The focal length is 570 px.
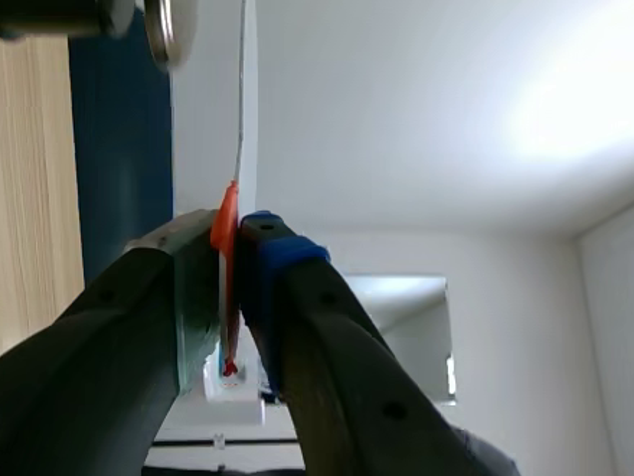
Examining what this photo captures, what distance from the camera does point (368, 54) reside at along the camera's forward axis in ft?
4.766

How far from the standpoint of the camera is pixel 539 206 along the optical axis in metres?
2.393

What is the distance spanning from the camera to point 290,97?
5.364 ft

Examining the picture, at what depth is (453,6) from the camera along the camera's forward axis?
128.5cm

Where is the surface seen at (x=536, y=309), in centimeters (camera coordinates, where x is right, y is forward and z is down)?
(99.7, 262.3, 32.3)

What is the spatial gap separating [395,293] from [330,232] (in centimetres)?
41.4

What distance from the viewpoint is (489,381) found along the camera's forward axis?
2.521 m

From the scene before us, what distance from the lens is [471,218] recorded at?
249.7 centimetres

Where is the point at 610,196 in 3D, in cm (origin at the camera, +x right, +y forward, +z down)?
(117.0, 229.6, -16.6)

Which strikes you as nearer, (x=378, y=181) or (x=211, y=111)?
(x=211, y=111)

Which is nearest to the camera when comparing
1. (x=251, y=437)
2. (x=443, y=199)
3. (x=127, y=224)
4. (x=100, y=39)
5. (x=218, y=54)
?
(x=100, y=39)

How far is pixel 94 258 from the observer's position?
55.6 cm

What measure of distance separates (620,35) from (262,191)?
1.322 m

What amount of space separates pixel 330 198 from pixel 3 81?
78.40 inches

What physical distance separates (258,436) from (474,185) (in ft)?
4.056

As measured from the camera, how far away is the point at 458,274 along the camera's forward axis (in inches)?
104.05

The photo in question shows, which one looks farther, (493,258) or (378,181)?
(493,258)

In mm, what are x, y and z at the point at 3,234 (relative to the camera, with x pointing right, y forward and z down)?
(-202, 352, -2)

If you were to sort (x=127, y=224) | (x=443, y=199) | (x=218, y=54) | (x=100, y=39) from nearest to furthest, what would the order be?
(x=100, y=39), (x=127, y=224), (x=218, y=54), (x=443, y=199)

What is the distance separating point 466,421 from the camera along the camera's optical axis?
2469 mm

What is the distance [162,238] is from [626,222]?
2650 millimetres

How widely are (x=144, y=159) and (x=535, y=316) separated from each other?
2.390 metres

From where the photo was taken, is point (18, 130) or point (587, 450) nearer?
point (18, 130)
